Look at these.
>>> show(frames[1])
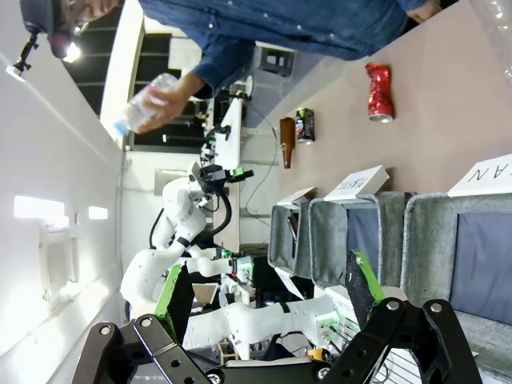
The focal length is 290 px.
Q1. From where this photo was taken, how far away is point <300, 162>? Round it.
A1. ~1.0 m

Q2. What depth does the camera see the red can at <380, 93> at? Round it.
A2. ~0.5 m

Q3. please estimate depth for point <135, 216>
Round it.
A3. ~5.5 m

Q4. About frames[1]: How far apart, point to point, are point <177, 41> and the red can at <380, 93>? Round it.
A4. ~6.0 m

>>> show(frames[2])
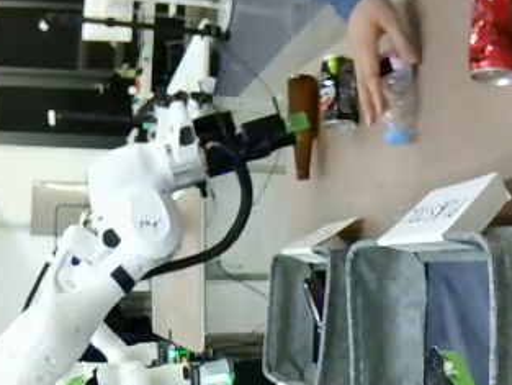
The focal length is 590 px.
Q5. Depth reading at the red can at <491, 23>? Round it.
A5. ~0.6 m

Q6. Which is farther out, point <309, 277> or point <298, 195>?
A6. point <298, 195>

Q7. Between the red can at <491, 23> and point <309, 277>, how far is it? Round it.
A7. ~0.6 m

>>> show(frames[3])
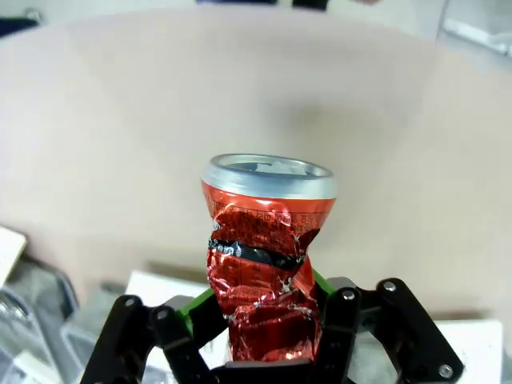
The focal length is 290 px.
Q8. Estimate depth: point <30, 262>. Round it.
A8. ~0.4 m

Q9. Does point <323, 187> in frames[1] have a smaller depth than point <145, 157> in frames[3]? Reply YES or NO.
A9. NO

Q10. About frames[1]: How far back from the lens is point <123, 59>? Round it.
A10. ~5.6 m

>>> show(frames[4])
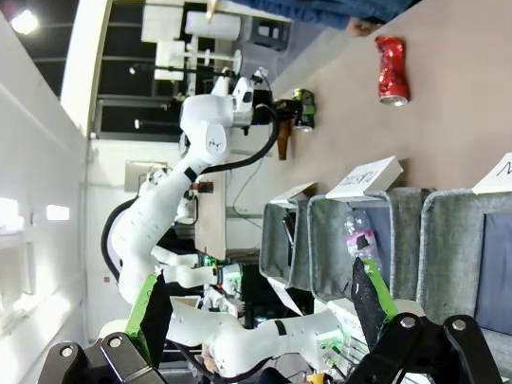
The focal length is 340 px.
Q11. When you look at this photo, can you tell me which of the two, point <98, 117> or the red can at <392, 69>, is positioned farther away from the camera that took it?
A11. point <98, 117>

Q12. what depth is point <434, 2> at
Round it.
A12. ~0.5 m

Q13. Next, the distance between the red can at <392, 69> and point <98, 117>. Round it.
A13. ~6.0 m

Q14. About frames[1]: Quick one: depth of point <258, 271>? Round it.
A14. ~2.1 m

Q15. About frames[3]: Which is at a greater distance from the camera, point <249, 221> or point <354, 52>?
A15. point <354, 52>

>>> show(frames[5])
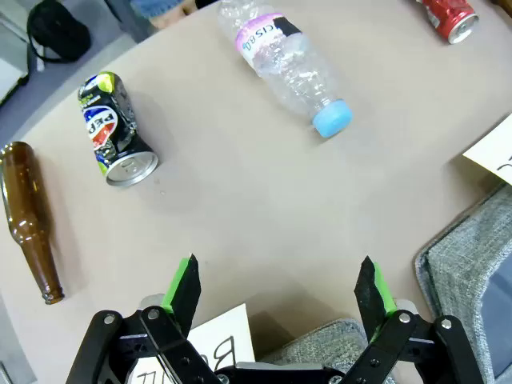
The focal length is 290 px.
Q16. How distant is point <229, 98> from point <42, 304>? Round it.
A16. ~0.3 m

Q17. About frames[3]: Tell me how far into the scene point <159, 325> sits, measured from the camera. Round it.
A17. ~0.1 m

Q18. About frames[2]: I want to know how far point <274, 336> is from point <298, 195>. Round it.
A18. ~0.3 m

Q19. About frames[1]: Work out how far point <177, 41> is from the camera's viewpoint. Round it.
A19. ~5.4 m

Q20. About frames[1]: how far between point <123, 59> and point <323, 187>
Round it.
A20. ~6.4 m

